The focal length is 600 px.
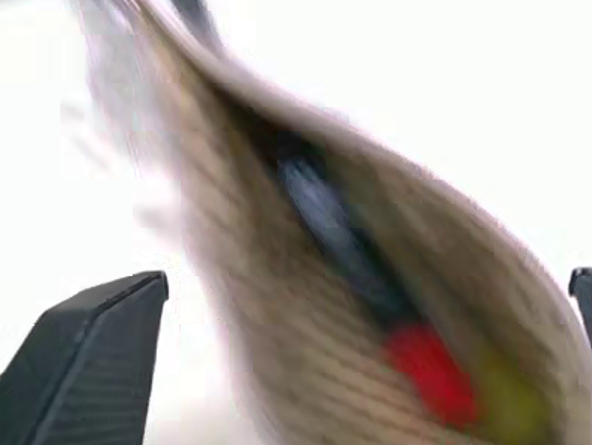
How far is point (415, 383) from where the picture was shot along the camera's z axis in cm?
18.6

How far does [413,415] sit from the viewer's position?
17.9 centimetres

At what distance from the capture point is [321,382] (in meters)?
0.18

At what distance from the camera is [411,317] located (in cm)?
19.3

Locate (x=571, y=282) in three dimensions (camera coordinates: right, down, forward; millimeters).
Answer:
(50, 11, 105)

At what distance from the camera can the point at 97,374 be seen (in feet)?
0.24

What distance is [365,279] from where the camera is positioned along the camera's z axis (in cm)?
19.8

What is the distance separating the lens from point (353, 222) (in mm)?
199

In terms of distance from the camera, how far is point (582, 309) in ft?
0.33

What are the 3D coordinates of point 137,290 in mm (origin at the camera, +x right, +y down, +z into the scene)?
(-24, 10, 90)

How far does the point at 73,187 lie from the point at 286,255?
0.292ft

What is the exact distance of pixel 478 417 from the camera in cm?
17.7

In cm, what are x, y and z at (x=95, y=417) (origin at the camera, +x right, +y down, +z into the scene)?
(-2.4, 2.4, 7.1)
